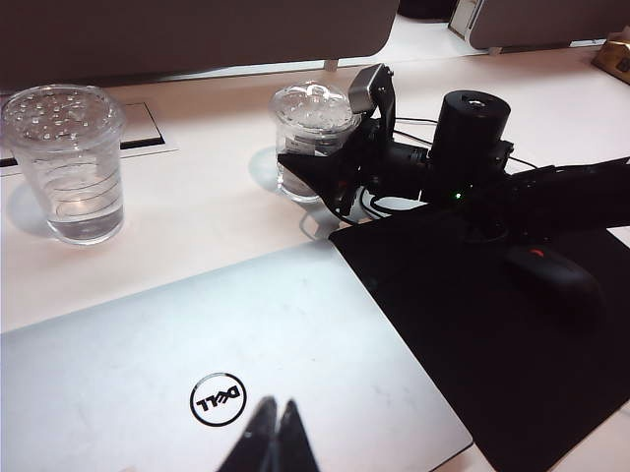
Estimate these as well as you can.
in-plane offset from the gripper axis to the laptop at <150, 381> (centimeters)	12 to the left / 18 down
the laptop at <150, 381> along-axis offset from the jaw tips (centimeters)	17
